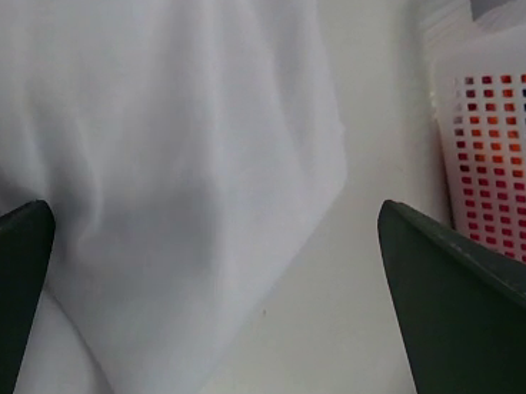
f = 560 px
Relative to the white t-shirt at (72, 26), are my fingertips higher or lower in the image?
Lower
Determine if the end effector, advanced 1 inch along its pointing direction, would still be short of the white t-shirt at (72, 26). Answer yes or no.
Yes
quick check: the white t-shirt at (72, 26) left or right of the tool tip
left
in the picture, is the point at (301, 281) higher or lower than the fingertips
Lower
